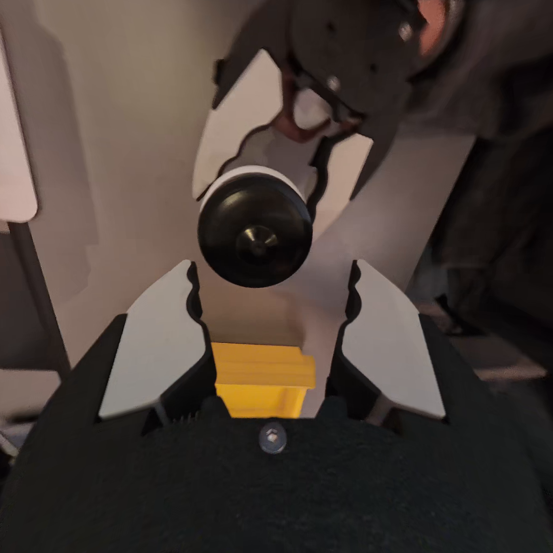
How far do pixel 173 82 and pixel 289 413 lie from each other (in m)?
0.558

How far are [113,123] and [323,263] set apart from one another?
327 millimetres

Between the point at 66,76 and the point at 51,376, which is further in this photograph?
the point at 51,376

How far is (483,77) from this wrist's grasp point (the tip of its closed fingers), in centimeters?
33.1

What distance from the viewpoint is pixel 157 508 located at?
4.0 centimetres

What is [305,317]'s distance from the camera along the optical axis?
16.52 inches

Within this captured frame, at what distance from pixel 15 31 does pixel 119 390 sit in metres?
0.388

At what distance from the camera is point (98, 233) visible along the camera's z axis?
32.2 cm

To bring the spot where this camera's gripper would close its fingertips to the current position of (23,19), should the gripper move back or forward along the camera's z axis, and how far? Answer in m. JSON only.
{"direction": "forward", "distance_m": 0.084}

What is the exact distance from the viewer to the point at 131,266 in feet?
1.139

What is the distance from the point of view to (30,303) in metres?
0.358

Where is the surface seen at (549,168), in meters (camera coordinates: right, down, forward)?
(0.415, -0.163, 0.353)

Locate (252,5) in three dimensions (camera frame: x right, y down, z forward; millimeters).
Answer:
(-25, -278, 238)

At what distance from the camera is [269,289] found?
38.6 cm

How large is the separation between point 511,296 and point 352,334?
0.491m

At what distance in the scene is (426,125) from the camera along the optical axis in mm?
299

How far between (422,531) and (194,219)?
0.342m

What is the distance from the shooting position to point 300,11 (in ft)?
0.379

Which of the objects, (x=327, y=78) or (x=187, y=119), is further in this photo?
(x=187, y=119)

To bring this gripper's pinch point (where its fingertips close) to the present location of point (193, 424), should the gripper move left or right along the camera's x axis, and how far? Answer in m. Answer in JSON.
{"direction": "left", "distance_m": 0.017}

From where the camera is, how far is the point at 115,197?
30.4cm

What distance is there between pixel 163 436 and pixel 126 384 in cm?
2.3

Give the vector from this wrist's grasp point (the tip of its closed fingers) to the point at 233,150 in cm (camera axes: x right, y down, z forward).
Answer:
(-2.5, -6.9, 0.2)

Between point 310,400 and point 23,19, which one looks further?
point 310,400

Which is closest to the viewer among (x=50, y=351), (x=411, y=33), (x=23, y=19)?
(x=411, y=33)

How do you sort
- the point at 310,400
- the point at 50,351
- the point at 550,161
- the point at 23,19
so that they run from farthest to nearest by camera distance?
the point at 310,400, the point at 50,351, the point at 550,161, the point at 23,19

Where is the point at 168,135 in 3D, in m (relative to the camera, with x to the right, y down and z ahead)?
(-0.130, -0.170, 0.280)
